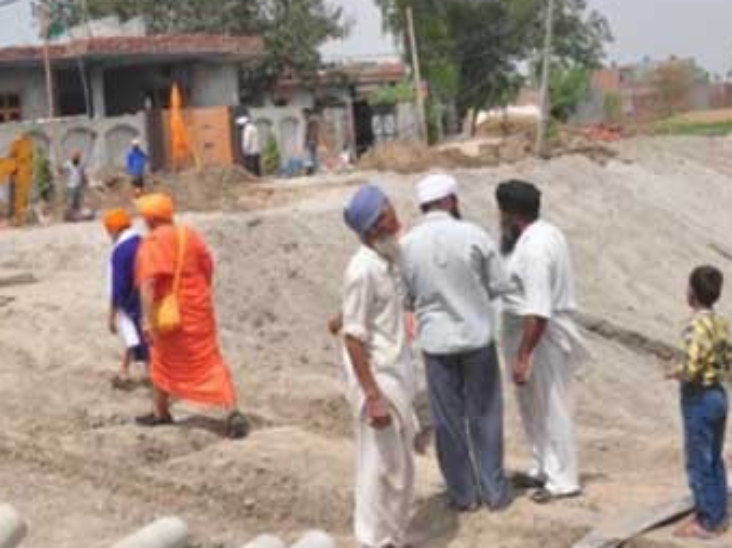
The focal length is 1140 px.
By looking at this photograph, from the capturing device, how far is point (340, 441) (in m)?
7.65

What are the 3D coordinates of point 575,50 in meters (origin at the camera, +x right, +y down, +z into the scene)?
(9.74, -10.43, 53.26)

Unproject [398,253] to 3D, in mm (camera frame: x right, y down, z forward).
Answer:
(149, -98, 5334)

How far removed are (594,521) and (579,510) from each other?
224mm

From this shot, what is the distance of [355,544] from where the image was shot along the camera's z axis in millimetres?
5549

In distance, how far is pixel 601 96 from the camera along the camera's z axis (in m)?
63.5

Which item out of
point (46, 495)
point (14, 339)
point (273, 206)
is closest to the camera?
point (46, 495)

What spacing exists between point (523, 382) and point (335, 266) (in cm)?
891

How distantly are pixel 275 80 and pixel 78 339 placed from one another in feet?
87.5

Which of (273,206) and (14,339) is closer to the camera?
(14,339)

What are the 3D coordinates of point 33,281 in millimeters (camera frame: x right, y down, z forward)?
(-3662, 83, 12463)

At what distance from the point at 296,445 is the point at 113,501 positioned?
150 cm

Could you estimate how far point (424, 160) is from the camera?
23.8 m

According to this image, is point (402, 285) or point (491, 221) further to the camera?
point (491, 221)

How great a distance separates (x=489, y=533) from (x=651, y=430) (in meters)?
5.55

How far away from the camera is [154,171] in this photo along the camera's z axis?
77.5 feet

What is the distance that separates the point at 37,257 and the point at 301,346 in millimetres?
3777

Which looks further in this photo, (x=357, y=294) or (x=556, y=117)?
(x=556, y=117)

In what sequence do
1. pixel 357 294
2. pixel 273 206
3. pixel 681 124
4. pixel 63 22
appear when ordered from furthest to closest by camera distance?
pixel 681 124 → pixel 63 22 → pixel 273 206 → pixel 357 294

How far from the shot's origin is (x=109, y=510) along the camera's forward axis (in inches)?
231

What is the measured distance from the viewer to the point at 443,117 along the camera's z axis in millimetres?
39758

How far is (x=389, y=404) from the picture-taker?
202 inches

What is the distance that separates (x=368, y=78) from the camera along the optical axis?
40.5 metres
